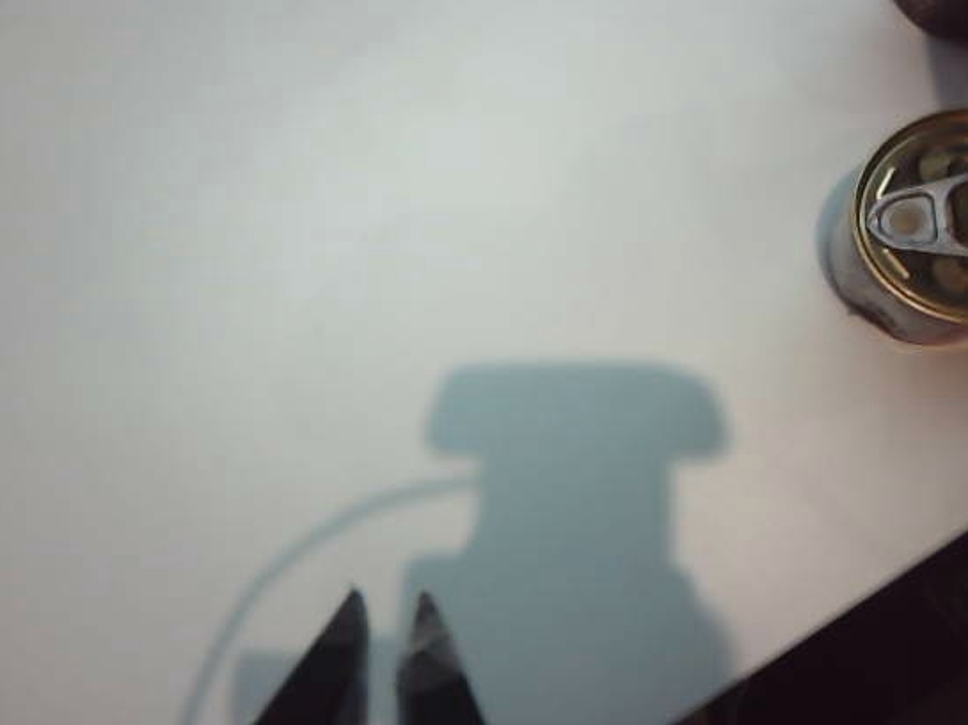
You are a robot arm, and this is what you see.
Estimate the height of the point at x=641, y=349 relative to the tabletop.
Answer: 0.0 centimeters
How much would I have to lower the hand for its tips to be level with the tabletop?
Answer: 15.2 centimeters
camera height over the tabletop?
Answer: 24.7 centimeters
